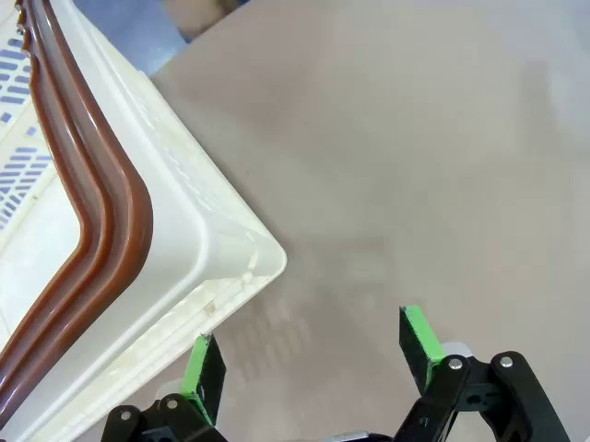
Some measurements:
### Estimate the true distance between the surface at (527, 407) and the surface at (364, 308). Use mm.
187 millimetres

### Could you estimate how far the surface at (61, 205) is from the camera? Use mm.
304 millimetres

### How far off is the surface at (527, 407) from whoever took this picture? Use mm.
65 millimetres

### Find the distance between the surface at (389, 224) and the camera. Use mm.
257 millimetres

